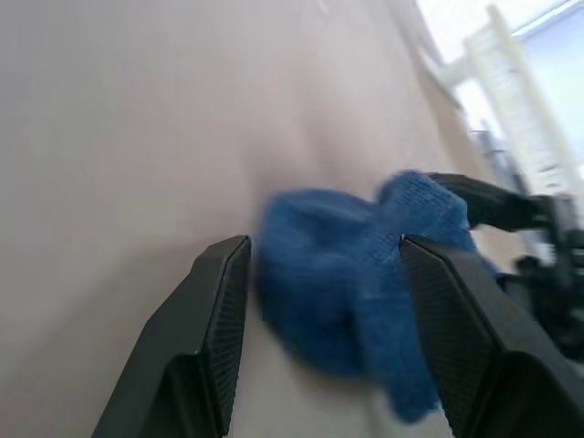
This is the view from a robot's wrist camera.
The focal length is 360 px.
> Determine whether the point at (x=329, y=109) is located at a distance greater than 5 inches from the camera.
yes
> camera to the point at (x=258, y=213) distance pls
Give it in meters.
0.12
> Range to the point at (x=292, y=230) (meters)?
0.12
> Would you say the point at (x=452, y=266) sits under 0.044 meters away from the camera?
no
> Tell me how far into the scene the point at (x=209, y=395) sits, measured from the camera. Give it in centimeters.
6
